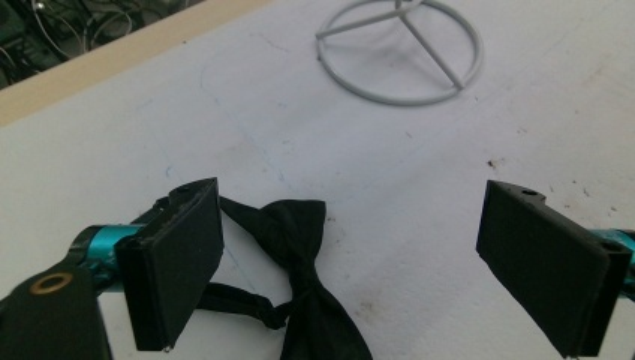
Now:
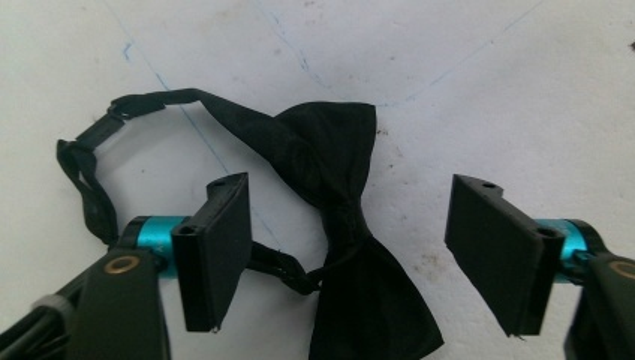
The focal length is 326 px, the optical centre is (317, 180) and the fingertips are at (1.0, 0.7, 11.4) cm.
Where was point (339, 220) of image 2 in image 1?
[298, 271]
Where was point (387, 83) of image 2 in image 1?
[334, 188]
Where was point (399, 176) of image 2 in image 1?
[343, 247]
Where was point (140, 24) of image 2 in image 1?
[178, 156]
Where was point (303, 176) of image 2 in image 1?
[275, 245]
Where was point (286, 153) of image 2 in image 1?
[265, 231]
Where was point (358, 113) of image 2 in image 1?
[314, 206]
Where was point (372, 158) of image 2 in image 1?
[324, 235]
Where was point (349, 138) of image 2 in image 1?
[307, 222]
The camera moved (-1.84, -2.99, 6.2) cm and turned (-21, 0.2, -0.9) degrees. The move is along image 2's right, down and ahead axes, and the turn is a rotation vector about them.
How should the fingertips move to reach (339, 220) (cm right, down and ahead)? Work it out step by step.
In image 1: (298, 271)
Lens distortion: small
Without the rotation = (298, 271) rotated by (21, -0.2, 0.9) degrees = (297, 149)
Parallax in y = 149 - 220 = -71 px
Pixels from centre = 149 - 180 = -31 px
Depth = (focal length × move down - pixels from centre × move ahead) / parallax = (326 × (-2.99) - (-31) × 6.2) / (-71) = (-974.74 - (-192.2)) / (-71) = -782.54 / (-71) = 11.0 cm
Right of the camera = (x - centre x) × depth / focal length = (339 - 317) × 11.0 / 326 = 0.7 cm
Down from the camera = (y - centre y) × depth / focal length = (220 - 180) × 11.0 / 326 = 1.3 cm
Offset = (right, down, depth) - fingertips = (0.7, 1.3, 11.0) - (1.0, 0.7, 11.4) = (-0.3, 0.6, -0.4) cm
Between the fingers? yes
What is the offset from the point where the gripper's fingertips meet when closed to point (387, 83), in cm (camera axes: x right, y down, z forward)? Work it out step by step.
In image 1: (334, 188)
Lens distortion: small
Without the rotation = (334, 188) rotated by (21, -0.2, 0.9) degrees = (335, 64)
Parallax in x = 335 - 387 = -52 px
Pixels from centre = 335 - 317 = 18 px
Depth = (focal length × move right - pixels from centre × move ahead) / parallax = (326 × (-1.84) - 18 × 6.2) / (-52) = (-599.84 - 111.6) / (-52) = -711.44 / (-52) = 13.7 cm
Right of the camera = (x - centre x) × depth / focal length = (387 - 317) × 13.7 / 326 = 2.9 cm
Down from the camera = (y - centre y) × depth / focal length = (83 - 180) × 13.7 / 326 = -4.1 cm
Offset = (right, down, depth) - fingertips = (2.9, -4.1, 13.7) - (1.0, 0.7, 11.4) = (1.9, -4.8, 2.3) cm
Between the fingers? no
